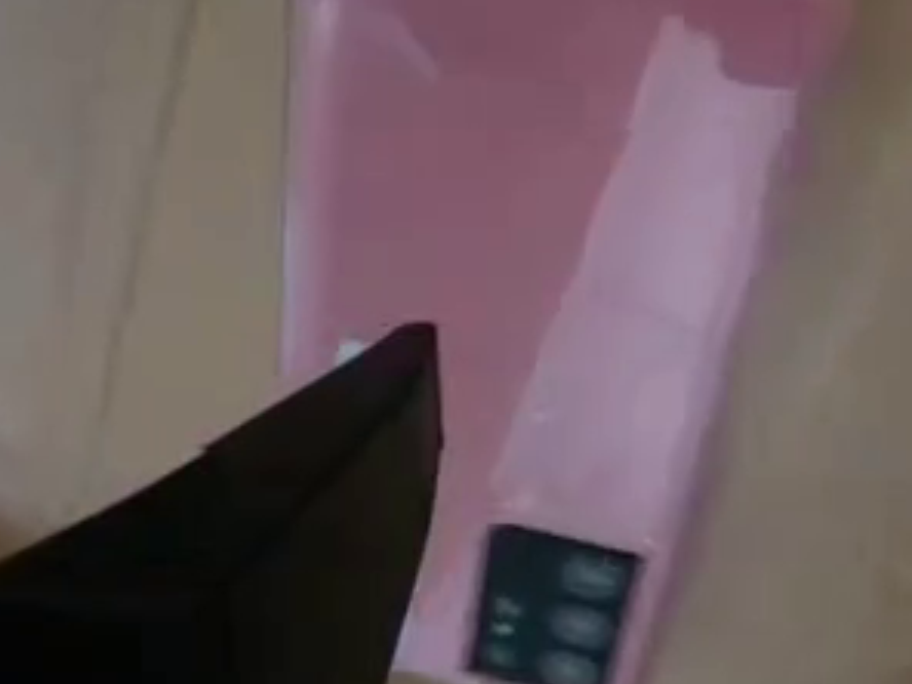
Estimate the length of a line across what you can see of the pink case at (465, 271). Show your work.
Real size ≈ 7.0 cm
Endpoints: (287, 226), (729, 339)
Apparent size = sqrt((729 - 287)^2 + (339 - 226)^2) = 456 px
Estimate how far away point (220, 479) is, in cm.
7.0
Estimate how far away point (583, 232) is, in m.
0.146
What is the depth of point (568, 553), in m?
0.168
